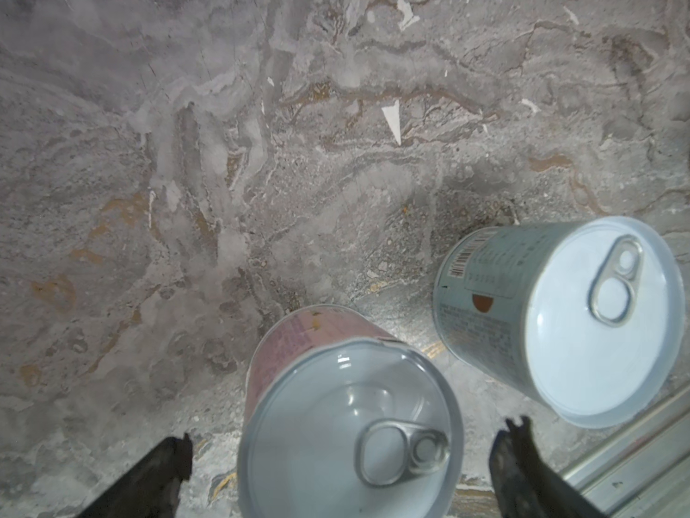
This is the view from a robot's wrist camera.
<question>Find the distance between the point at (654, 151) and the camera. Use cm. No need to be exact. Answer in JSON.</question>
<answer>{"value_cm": 21}</answer>
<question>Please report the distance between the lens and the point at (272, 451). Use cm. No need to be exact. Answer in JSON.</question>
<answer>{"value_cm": 9}</answer>
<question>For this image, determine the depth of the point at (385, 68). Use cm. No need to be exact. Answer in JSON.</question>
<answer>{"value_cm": 16}</answer>
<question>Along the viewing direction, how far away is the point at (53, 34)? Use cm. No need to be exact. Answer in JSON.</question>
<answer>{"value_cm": 12}</answer>
